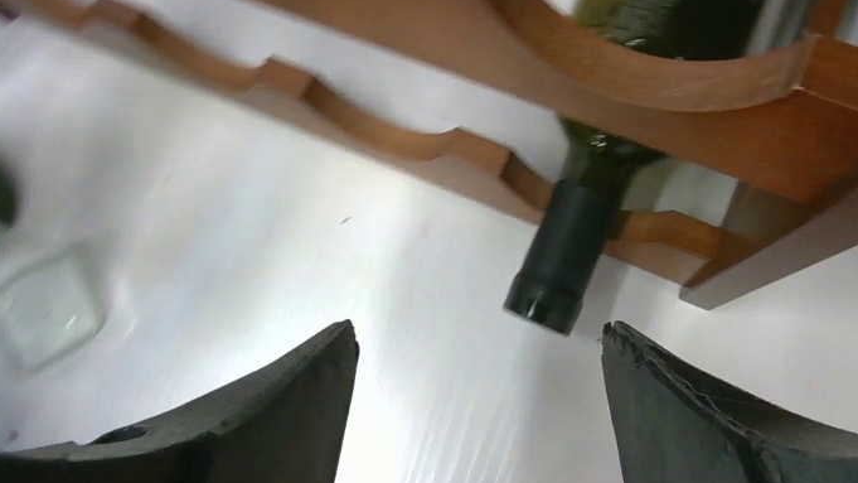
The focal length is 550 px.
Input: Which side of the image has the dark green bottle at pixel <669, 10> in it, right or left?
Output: Right
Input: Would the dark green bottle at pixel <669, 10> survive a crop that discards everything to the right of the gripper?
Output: No
